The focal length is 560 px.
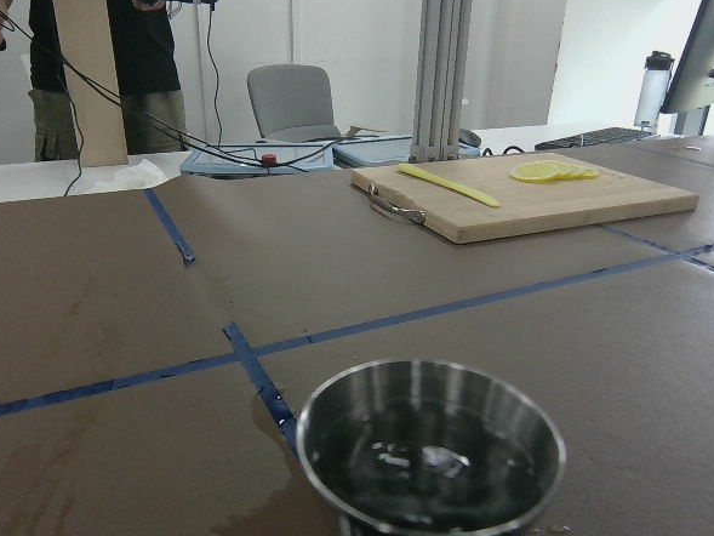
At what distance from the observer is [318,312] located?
395mm

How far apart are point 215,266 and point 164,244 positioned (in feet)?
0.236

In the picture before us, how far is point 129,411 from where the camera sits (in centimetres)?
29.0

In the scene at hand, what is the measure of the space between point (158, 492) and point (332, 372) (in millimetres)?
119

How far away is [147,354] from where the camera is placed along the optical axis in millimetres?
340

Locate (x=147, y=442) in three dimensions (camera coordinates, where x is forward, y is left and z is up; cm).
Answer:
(26.9, 10.1, -8.4)

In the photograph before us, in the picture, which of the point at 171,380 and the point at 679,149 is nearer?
the point at 171,380

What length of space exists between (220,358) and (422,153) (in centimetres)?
53.1

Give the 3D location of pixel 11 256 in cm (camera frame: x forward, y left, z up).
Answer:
(47.4, 29.3, 1.0)

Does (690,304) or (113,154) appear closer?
(690,304)

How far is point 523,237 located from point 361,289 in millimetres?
199

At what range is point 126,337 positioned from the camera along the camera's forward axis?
35.7cm

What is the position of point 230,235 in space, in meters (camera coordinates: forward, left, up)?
(0.530, 0.119, 0.030)

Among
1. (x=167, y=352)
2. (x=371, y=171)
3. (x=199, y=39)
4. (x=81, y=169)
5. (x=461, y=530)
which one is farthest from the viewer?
(x=199, y=39)

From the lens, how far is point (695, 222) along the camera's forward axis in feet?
1.986

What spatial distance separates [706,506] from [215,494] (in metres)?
0.211

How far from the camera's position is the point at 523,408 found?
0.240 metres

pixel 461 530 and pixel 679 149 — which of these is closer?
pixel 461 530

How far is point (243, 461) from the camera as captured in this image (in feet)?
0.848

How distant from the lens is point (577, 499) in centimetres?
24.3

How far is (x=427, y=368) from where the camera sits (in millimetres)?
263

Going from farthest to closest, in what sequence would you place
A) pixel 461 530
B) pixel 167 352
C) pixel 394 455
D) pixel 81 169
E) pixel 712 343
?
1. pixel 81 169
2. pixel 712 343
3. pixel 167 352
4. pixel 394 455
5. pixel 461 530

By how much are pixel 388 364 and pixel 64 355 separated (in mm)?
204
